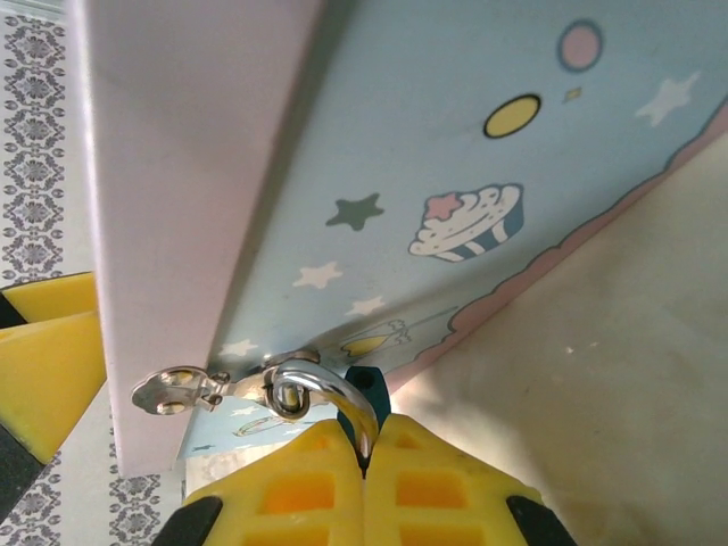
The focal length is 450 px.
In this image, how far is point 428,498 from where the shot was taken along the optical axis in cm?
7.3

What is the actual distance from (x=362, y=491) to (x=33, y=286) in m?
0.22

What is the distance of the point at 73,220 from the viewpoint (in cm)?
65.9

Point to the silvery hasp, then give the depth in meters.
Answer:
(182, 393), 0.082 meters

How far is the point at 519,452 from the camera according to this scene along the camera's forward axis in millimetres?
92

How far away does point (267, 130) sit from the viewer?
1.73 inches

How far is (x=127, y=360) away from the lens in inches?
2.86

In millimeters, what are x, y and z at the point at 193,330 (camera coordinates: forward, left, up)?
(71, 27, -8)

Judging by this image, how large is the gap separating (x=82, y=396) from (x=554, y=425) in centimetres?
12.2

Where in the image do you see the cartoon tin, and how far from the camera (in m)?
(455, 137), 0.051 m

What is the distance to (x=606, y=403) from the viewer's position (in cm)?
7.5

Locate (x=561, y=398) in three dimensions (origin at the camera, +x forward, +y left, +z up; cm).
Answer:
(8.3, -3.7, -2.3)

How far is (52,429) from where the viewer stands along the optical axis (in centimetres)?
11.7

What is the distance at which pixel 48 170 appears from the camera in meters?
0.65

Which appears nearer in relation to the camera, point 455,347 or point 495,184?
point 495,184

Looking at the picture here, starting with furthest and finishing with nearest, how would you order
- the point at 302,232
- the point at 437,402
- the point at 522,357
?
1. the point at 437,402
2. the point at 522,357
3. the point at 302,232

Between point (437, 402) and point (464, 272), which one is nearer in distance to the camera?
point (464, 272)

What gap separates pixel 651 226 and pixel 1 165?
0.79 metres

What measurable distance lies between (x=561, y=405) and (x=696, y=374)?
0.082 ft

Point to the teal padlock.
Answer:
(365, 394)
